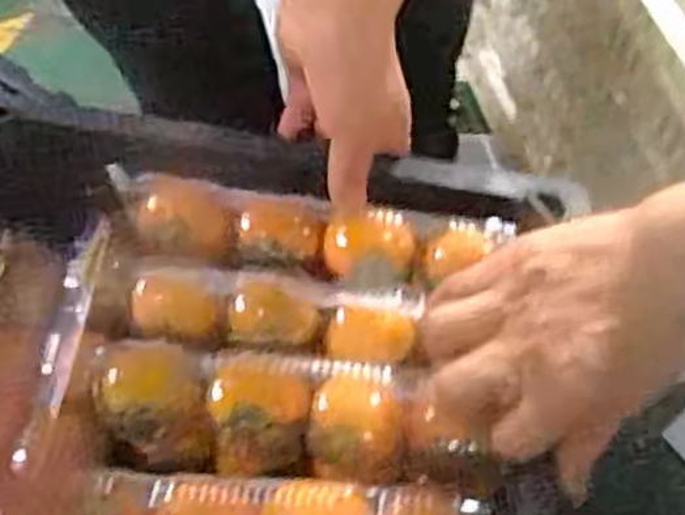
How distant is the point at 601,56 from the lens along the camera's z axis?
618mm

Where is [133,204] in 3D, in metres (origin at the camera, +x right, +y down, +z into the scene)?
(-0.118, -0.030, 0.526)

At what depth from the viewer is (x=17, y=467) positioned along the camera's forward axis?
19.05 inches

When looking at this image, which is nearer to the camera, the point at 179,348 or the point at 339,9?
the point at 339,9

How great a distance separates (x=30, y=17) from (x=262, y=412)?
0.63m

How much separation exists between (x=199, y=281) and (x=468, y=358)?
0.521ft

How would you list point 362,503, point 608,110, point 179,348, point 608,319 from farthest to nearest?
point 608,110 > point 179,348 > point 362,503 > point 608,319

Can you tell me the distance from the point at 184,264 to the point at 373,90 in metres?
0.14

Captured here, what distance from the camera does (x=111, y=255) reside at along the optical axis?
523 mm

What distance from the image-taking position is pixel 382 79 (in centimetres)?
44.2

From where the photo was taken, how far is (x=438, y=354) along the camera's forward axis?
46.3cm

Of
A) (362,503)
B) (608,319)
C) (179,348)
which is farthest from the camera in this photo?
(179,348)

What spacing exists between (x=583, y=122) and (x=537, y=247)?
30.8 centimetres

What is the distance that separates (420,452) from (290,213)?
147 mm

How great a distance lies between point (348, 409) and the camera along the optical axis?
0.46 m

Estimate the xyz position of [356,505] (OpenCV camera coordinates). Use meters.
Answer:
(0.007, 0.117, 0.431)

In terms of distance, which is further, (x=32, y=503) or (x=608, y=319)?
(x=32, y=503)

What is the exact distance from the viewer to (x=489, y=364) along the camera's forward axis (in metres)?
0.40

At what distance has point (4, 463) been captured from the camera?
48.6cm

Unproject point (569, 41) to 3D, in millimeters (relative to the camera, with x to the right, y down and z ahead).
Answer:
(164, -156, 659)

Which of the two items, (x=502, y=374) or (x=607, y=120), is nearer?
(x=502, y=374)

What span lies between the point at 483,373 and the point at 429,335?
70mm

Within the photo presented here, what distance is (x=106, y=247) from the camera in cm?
52.4
